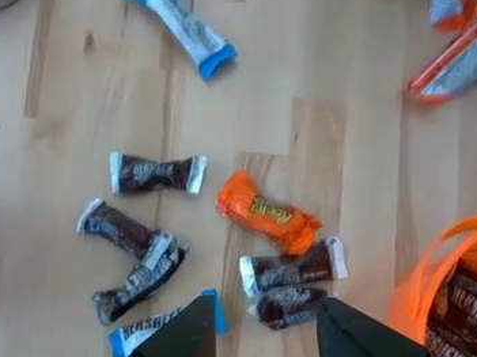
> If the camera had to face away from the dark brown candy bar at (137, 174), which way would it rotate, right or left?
right
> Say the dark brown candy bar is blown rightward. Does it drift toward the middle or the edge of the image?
the middle
